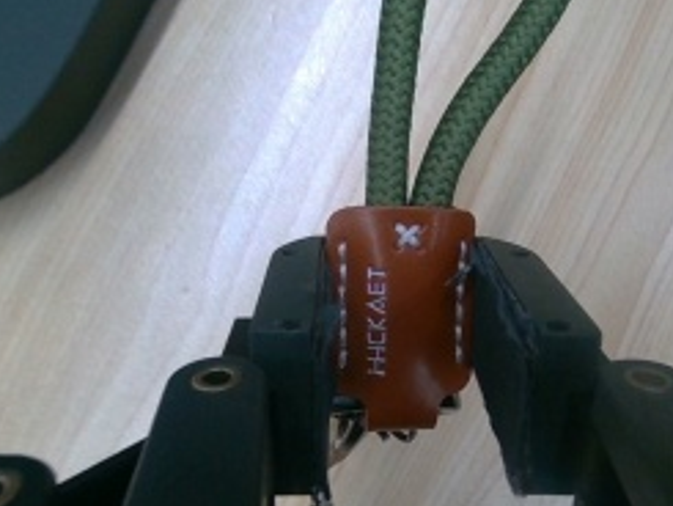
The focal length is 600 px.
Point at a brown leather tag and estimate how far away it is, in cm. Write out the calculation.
Location: (396, 248)
Edge pixels: (401, 207), (401, 427)
Apparent size = 427 - 207 = 220 px
Physical size ≈ 3.4 cm
Depth = focal length × physical size / apparent size = 600 × 3.4 / 220 = 9.3 cm
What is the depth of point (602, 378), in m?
0.076
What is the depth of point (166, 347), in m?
0.205
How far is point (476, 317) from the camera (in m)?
0.095
